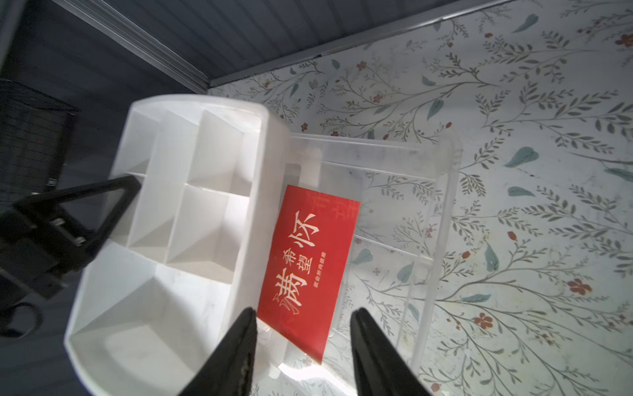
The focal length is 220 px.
> Quick check: the red card at (308, 260) or the drawer at (441, 213), which is closer to the claw?
the red card
